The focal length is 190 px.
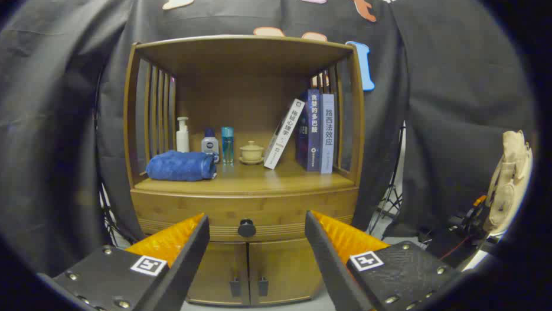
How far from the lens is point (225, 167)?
0.598m

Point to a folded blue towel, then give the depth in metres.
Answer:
(182, 165), 0.417 metres

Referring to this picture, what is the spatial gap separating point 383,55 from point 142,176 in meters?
1.289

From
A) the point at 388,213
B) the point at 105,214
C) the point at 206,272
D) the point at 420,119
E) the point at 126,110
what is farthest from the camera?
the point at 388,213

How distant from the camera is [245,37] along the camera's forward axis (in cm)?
33.3

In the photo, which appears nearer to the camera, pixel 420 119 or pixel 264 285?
pixel 264 285

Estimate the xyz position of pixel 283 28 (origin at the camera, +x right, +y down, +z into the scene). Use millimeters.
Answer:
(48, -641, 680)

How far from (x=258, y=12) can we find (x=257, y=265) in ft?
3.564

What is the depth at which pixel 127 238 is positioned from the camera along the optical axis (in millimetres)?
667

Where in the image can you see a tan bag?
[509, 181]

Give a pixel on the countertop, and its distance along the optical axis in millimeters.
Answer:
(252,177), 504 millimeters

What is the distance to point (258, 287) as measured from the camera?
44.9 cm

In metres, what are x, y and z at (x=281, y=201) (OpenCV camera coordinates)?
(0.014, 0.113, 0.400)

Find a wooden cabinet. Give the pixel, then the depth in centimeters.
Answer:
[245, 199], 38.4 centimeters

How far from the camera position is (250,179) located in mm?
485

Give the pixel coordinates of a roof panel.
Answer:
[241, 48]

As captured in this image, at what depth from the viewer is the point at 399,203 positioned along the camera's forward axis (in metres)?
1.229

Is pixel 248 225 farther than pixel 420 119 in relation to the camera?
No

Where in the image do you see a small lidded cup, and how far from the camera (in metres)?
(251, 152), 0.631 metres

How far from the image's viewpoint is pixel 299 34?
0.703 meters

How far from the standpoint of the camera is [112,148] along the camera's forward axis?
57.1 cm

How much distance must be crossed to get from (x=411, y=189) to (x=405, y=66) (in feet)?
3.083

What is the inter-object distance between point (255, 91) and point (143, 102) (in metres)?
0.453
